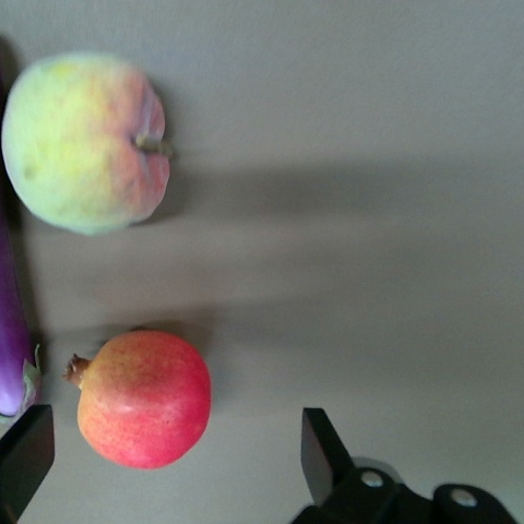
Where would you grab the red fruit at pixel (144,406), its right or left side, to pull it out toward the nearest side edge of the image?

Left.

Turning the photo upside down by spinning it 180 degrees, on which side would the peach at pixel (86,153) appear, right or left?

Right.

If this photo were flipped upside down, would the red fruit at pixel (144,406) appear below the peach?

No.

